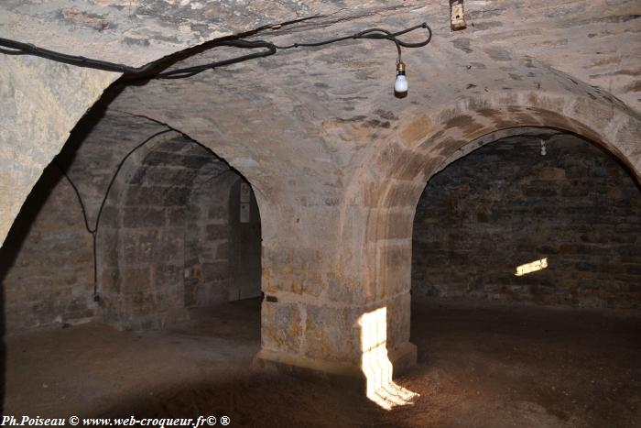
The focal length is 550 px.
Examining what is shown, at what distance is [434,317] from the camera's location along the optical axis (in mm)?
7918

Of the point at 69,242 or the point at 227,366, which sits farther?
the point at 69,242

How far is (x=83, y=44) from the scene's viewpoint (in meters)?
2.11

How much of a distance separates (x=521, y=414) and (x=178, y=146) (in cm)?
442

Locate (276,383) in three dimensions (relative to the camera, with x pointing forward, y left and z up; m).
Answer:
(4.74, 0.38, -1.46)

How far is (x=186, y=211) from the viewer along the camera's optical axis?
7461 millimetres

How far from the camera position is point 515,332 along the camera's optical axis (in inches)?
278

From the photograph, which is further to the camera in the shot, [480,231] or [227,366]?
[480,231]

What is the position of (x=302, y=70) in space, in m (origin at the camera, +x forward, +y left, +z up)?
(3.48, 0.11, 0.91)

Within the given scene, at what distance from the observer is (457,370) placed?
5.29m

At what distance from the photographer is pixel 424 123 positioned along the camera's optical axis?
424cm

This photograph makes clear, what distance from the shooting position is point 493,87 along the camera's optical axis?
3795mm

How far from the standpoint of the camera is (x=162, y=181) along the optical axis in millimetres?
6805

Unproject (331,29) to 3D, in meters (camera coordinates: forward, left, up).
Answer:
(2.88, -0.06, 0.96)

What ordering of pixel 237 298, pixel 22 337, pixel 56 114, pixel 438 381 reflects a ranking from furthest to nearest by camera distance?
pixel 237 298 → pixel 22 337 → pixel 438 381 → pixel 56 114

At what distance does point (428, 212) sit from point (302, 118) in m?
5.75

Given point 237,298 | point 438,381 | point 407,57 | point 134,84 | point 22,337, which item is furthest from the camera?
point 237,298

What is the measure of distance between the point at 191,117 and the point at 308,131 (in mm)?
972

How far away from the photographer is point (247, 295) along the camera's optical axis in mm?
9039

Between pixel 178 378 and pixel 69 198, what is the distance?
266cm

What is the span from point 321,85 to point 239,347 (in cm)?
340

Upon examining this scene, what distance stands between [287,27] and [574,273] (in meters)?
7.15

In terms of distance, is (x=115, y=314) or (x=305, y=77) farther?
(x=115, y=314)
